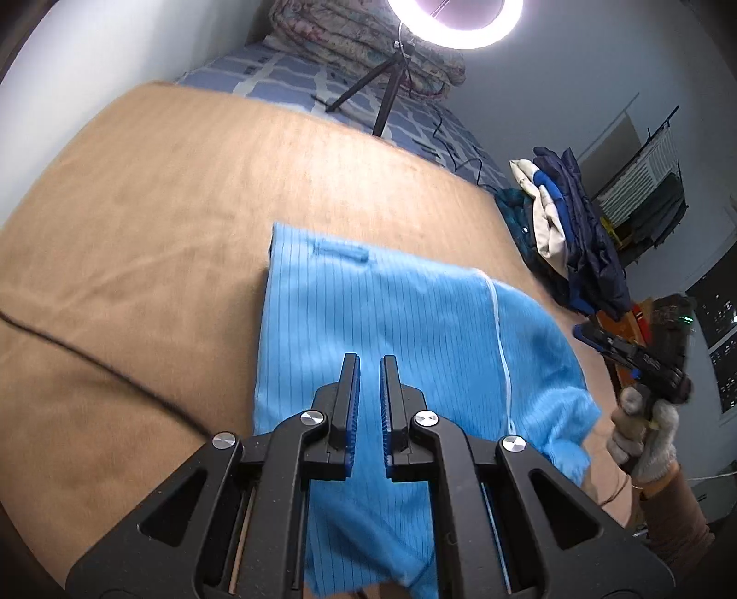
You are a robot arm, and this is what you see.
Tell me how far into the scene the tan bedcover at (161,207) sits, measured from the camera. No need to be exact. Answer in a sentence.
The estimated depth of the tan bedcover at (161,207) from the camera is 7 in.
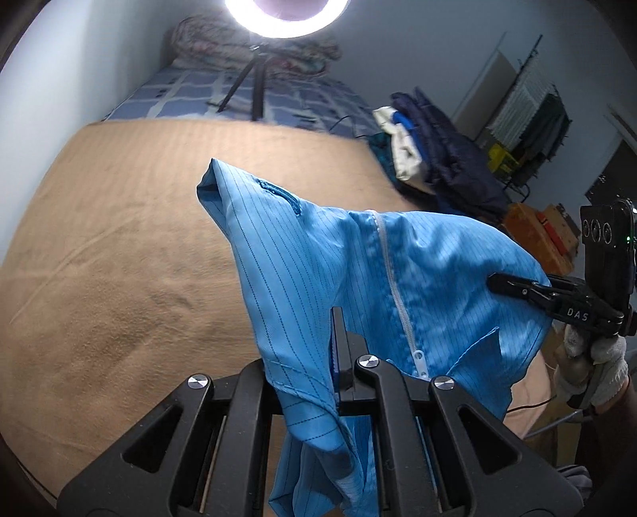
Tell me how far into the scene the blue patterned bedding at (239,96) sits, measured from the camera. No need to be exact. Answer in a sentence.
The estimated depth of the blue patterned bedding at (239,96) from the camera is 24 in.
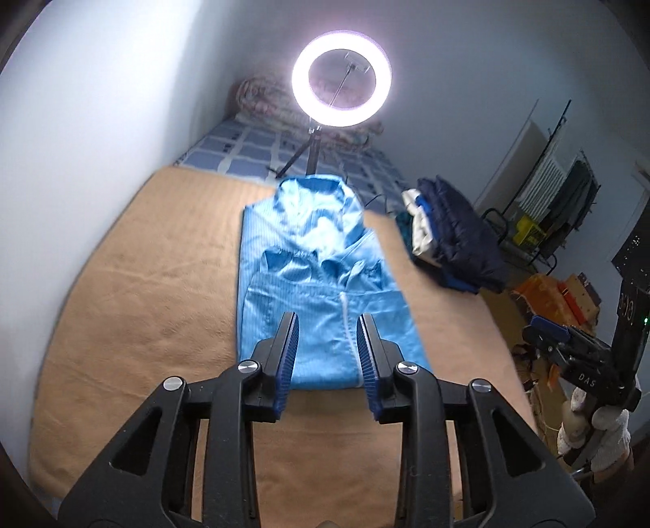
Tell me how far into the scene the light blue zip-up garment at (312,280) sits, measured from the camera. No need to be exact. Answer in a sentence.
The estimated depth of the light blue zip-up garment at (312,280) from the camera is 18 in.
